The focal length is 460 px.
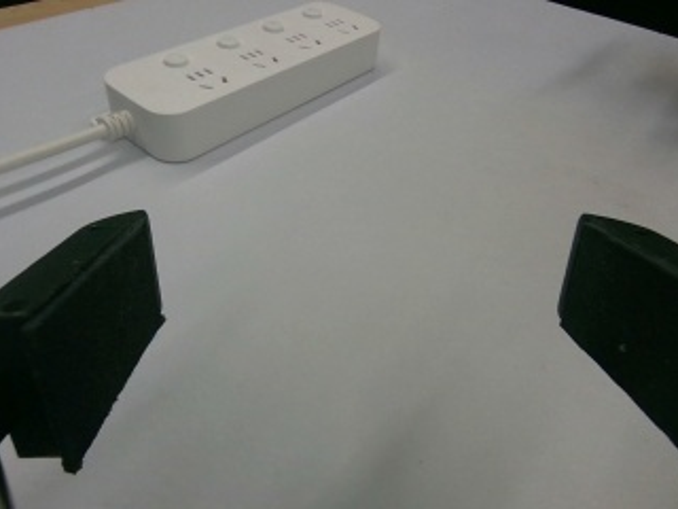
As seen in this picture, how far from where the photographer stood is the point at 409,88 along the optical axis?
353 mm

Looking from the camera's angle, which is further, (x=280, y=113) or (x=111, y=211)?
(x=280, y=113)

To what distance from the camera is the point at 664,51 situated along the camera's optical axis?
448 mm

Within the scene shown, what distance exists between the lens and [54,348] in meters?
0.064

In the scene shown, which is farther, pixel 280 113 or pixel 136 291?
pixel 280 113

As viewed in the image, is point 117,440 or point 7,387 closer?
point 7,387

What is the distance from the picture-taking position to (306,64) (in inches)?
11.88

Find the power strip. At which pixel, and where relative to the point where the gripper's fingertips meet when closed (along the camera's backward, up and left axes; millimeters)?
(242, 73), offset (-173, 107, 61)

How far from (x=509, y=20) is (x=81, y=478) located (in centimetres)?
52.3

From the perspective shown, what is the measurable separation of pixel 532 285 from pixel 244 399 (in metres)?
0.145

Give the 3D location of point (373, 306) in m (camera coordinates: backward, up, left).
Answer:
(-0.207, -0.023, -0.016)

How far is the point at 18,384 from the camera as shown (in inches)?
2.44

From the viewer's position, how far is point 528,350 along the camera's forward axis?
0.198m

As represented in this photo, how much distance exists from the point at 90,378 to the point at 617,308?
8.9 cm

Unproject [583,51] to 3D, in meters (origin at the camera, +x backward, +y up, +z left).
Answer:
(-0.431, 0.188, -0.227)

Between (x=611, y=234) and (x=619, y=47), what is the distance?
46.9cm

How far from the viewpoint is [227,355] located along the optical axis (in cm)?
18.3

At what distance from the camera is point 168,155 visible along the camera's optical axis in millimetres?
258
